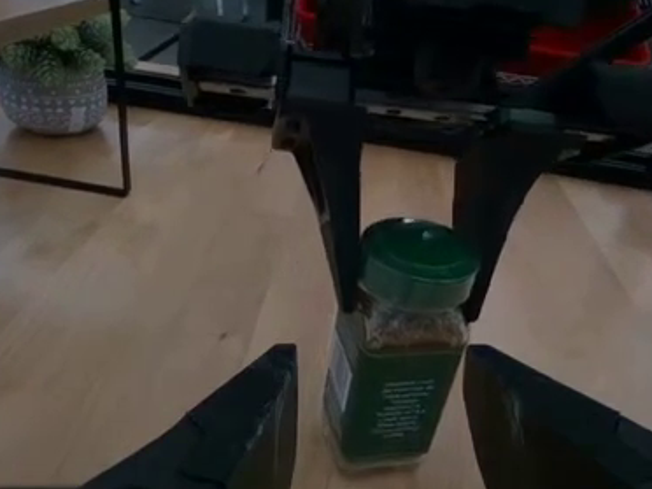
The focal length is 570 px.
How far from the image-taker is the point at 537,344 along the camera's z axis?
13.57 inches

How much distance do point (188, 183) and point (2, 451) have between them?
0.913 ft

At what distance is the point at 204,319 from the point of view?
1.063 ft

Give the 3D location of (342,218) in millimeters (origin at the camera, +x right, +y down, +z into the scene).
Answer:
(6, -9, 202)

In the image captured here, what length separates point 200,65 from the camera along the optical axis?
0.184m

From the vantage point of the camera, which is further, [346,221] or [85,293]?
[85,293]

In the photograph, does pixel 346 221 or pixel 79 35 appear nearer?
pixel 346 221

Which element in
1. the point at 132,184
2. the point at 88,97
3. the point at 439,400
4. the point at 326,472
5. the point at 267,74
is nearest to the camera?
the point at 267,74

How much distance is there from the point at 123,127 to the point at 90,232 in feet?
0.263

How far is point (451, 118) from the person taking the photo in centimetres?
21.8

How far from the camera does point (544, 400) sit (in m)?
0.079

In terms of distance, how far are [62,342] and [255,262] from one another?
13.3cm

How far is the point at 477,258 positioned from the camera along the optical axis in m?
0.204

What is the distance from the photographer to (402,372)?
0.202 m

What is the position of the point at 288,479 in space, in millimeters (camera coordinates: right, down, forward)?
(-6, 39, 91)

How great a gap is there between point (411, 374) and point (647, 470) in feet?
0.479

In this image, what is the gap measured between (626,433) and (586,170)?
1.953ft

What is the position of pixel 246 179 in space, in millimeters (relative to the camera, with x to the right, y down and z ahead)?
(-69, -56, 495)

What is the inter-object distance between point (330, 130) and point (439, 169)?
39.7cm

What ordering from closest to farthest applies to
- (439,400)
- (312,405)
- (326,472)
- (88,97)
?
(439,400), (326,472), (312,405), (88,97)

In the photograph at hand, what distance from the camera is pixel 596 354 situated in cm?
34.2

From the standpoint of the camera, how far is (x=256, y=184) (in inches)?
19.19

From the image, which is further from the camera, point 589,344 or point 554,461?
point 589,344
